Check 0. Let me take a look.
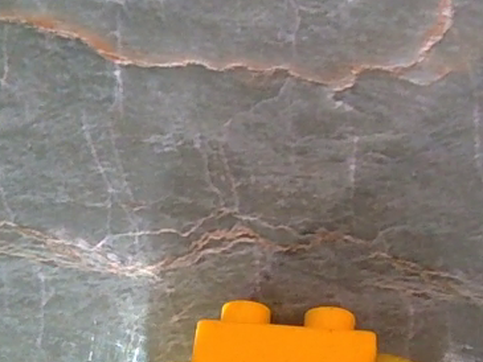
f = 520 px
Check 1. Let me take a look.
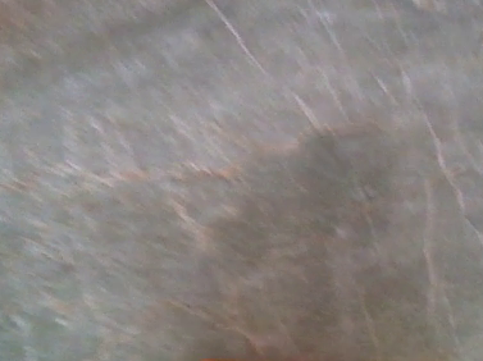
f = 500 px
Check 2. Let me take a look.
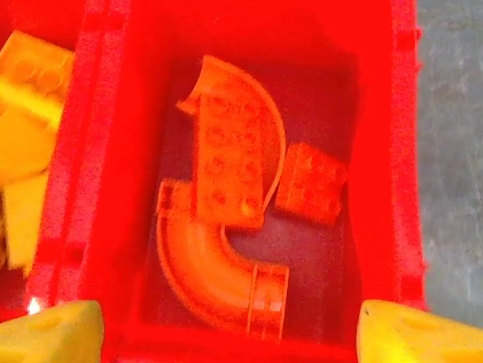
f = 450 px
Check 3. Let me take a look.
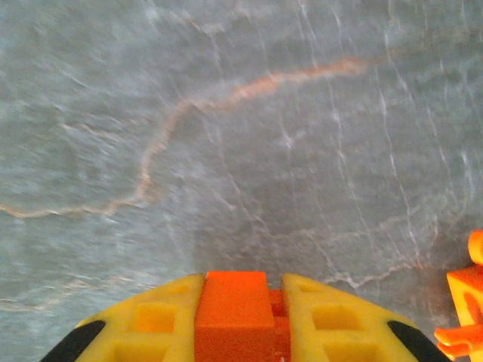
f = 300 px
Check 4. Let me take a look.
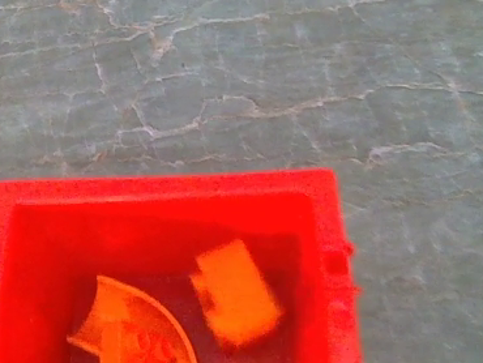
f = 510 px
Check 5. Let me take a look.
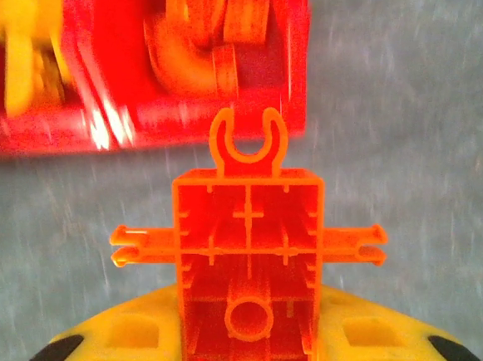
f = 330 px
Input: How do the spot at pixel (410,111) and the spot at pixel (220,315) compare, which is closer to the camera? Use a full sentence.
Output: Comparing the spot at pixel (410,111) and the spot at pixel (220,315), the smaller distance from the camera belongs to the spot at pixel (220,315).
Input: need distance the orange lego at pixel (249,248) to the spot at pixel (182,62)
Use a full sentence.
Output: From the orange lego at pixel (249,248) to the spot at pixel (182,62) it is 18.9 centimetres.
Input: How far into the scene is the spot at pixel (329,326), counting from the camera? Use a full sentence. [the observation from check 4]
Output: The camera sees the spot at pixel (329,326) at a depth of 15.2 centimetres.
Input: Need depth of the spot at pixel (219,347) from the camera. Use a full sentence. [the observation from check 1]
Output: The z-distance from the camera to the spot at pixel (219,347) is 10.4 centimetres.
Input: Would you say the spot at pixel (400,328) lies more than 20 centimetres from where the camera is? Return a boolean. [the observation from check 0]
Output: false
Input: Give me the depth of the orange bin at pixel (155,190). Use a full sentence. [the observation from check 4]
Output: The camera sees the orange bin at pixel (155,190) at a depth of 17.3 centimetres.
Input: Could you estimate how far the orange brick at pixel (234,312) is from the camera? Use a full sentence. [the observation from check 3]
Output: The distance between the lens and the orange brick at pixel (234,312) is 7.6 centimetres.
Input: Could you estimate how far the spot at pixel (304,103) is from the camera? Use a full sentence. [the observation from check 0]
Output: The camera sees the spot at pixel (304,103) at a depth of 9.7 centimetres.
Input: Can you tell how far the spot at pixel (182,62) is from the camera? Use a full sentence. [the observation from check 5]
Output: The spot at pixel (182,62) sits 22.6 centimetres from the camera.
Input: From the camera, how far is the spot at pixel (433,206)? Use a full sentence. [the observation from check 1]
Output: The spot at pixel (433,206) sits 9.7 centimetres from the camera.
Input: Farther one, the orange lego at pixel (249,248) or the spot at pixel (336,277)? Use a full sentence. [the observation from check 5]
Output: Ranking the orange lego at pixel (249,248) and the spot at pixel (336,277) by depth, the farther comes out as the spot at pixel (336,277).
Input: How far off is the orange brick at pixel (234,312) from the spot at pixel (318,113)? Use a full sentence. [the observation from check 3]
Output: Between the spot at pixel (318,113) and the orange brick at pixel (234,312), the distance is 8.0 centimetres.
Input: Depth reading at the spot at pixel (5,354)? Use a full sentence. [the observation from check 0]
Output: The camera sees the spot at pixel (5,354) at a depth of 11.2 centimetres.
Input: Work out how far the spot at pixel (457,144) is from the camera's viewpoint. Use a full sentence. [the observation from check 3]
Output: The camera is separated from the spot at pixel (457,144) by 11.3 centimetres.
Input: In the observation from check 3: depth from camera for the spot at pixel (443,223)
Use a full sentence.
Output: Along the camera's viewing axis, the spot at pixel (443,223) is 11.3 centimetres out.
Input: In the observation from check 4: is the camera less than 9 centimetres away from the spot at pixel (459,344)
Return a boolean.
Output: false
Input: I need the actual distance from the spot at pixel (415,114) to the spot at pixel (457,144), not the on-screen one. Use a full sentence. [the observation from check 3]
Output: The estimated distance from the spot at pixel (457,144) to the spot at pixel (415,114) is 1.9 centimetres.
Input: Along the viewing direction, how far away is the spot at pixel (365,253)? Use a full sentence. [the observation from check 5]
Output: The spot at pixel (365,253) has a depth from the camera of 7.3 centimetres.
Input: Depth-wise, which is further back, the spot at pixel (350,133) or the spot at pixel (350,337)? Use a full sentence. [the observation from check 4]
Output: Depth comparison of the spot at pixel (350,133) and the spot at pixel (350,337): the farther is the spot at pixel (350,133).
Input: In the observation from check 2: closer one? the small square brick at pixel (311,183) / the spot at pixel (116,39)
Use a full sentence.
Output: Looking at the small square brick at pixel (311,183) and the spot at pixel (116,39), the camera sits closer to the spot at pixel (116,39).
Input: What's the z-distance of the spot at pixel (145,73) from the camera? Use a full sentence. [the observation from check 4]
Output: The z-distance from the camera to the spot at pixel (145,73) is 30.0 centimetres.
